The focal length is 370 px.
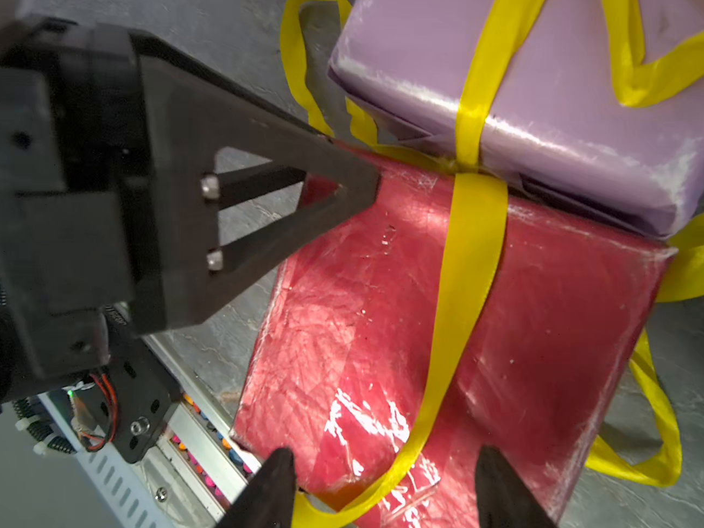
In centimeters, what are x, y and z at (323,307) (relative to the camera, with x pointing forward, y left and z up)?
(15.2, 1.1, -1.7)

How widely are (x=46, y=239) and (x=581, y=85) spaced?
0.488 ft

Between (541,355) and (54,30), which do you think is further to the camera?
(541,355)

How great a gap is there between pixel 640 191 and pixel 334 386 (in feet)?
0.414

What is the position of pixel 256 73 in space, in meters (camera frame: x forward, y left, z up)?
(0.264, 0.066, 0.125)

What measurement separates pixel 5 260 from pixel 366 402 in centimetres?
11.2

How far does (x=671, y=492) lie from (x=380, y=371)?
0.155m

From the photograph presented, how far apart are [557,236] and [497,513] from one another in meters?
0.081

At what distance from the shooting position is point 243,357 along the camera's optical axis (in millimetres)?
263

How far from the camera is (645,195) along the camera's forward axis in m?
0.108

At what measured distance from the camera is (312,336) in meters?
0.154

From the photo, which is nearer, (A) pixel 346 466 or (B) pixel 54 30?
(B) pixel 54 30

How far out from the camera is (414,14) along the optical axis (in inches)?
5.43

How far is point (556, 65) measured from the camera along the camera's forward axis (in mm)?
117

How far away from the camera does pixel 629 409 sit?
169 millimetres

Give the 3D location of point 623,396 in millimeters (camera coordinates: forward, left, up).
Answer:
(171, -135, -62)

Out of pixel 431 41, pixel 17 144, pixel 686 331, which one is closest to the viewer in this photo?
pixel 17 144

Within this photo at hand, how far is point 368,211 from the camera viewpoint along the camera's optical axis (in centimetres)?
14.6

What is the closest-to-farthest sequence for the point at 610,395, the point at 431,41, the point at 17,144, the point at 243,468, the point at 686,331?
1. the point at 17,144
2. the point at 610,395
3. the point at 431,41
4. the point at 686,331
5. the point at 243,468

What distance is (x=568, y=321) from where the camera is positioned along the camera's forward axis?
116mm

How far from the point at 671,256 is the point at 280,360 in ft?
0.481

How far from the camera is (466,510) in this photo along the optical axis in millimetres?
128
